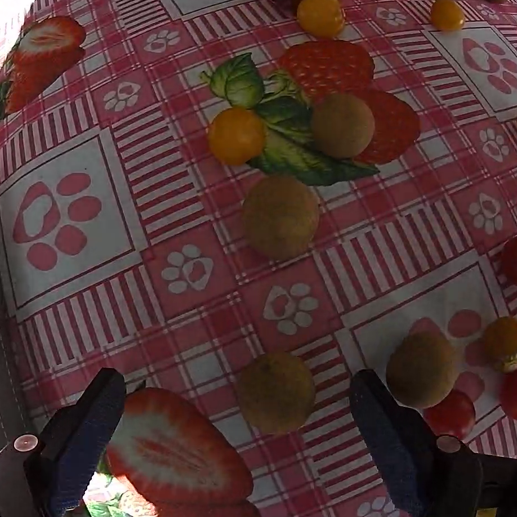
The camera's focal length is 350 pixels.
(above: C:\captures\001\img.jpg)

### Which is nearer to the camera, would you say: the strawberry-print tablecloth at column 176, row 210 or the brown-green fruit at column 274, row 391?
brown-green fruit

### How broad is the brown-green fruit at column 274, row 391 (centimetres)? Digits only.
2.5

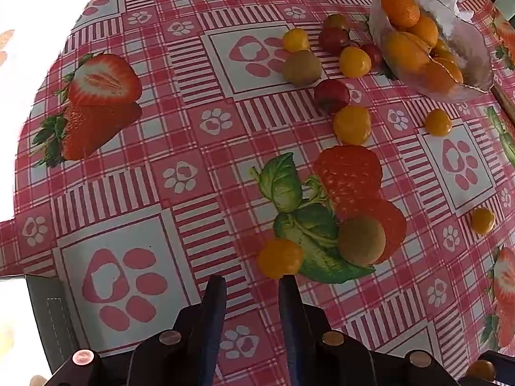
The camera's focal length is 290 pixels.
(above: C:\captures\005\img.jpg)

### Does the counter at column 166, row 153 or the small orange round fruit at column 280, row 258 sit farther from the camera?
counter

